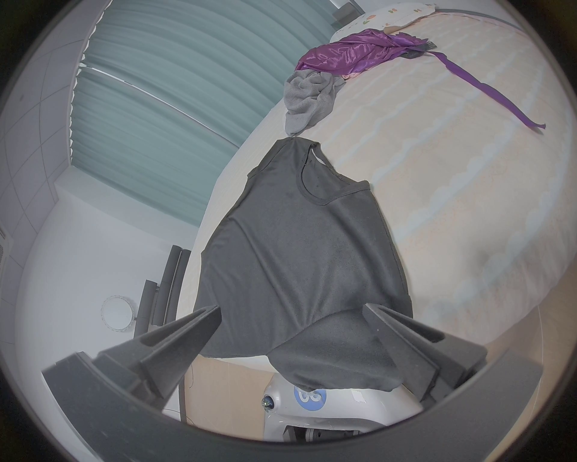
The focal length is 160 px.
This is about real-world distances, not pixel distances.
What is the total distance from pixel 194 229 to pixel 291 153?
265.7 cm

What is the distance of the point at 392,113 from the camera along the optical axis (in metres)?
0.178

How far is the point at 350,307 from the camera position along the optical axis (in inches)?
5.25

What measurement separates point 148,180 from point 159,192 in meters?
0.246

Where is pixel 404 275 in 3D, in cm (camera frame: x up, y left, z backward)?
(-3.7, -10.0, -11.2)

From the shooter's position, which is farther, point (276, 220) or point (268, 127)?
point (268, 127)

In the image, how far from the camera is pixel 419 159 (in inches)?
5.23

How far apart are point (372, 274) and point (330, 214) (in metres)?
0.095

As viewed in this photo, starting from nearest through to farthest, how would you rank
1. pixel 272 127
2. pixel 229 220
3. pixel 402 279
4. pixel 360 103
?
pixel 402 279 < pixel 360 103 < pixel 229 220 < pixel 272 127

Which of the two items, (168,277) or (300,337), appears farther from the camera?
(168,277)

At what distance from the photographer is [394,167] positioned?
6.16 inches

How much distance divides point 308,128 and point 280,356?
1.566 feet

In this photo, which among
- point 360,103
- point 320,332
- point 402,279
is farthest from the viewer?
point 360,103

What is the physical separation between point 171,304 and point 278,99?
274.9 centimetres

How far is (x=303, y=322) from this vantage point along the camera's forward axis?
16.2 cm

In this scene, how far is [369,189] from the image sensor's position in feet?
0.551

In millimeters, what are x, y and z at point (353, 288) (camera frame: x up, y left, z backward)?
(-55, -64, -141)

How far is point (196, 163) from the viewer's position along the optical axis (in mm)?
1636

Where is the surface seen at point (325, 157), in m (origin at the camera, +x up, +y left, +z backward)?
(0.133, -0.067, -0.258)

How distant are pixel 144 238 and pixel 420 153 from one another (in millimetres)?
2871

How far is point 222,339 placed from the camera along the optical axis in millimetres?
273

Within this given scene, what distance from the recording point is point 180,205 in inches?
82.53

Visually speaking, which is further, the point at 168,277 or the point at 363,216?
the point at 168,277
